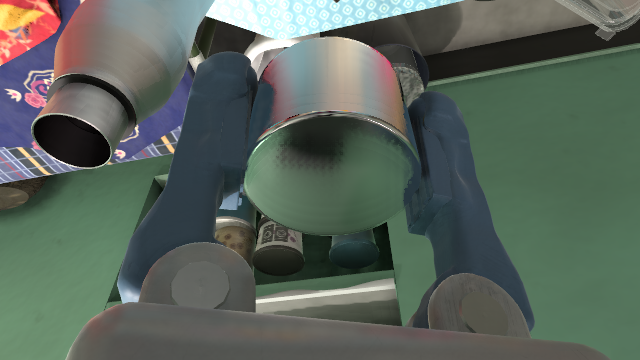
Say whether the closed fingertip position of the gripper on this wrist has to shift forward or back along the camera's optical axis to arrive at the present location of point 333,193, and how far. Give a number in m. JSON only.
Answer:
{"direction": "back", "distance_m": 0.018}

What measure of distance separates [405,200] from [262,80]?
5.0 cm

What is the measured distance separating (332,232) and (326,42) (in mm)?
52

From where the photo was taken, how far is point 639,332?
0.58 m

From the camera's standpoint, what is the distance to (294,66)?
0.10 meters

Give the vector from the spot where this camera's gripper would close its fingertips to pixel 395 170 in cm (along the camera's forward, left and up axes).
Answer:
(-2.4, -1.5, -2.0)

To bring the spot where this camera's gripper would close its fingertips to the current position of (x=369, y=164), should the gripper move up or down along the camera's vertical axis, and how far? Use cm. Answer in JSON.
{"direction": "down", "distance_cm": 1.8}

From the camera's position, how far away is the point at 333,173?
0.321 ft

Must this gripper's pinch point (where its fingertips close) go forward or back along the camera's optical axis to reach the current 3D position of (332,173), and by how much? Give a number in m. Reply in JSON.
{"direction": "back", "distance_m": 0.023}

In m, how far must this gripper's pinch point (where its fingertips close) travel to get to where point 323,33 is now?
1.04

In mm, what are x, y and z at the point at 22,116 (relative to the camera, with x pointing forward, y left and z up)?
(786, 581, 124)

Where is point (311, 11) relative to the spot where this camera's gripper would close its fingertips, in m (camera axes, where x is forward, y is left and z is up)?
(0.301, 0.012, 0.155)

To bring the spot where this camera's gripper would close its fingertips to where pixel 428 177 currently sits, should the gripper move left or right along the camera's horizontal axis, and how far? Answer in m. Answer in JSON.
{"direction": "right", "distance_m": 0.023}

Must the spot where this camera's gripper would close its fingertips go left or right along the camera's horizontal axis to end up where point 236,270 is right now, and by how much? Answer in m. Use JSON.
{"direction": "left", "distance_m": 0.017}

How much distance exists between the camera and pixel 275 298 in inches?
29.21

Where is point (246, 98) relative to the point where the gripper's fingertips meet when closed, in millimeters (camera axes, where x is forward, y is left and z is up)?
(-19, 22, -1)

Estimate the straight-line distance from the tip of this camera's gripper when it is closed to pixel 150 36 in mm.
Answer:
161

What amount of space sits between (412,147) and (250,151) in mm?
37

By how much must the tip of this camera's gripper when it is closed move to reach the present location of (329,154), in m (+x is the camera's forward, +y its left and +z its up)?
(-0.028, 0.001, -0.016)

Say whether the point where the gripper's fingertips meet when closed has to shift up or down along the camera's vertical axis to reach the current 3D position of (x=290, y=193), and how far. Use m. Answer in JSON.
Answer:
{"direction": "down", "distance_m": 0.026}
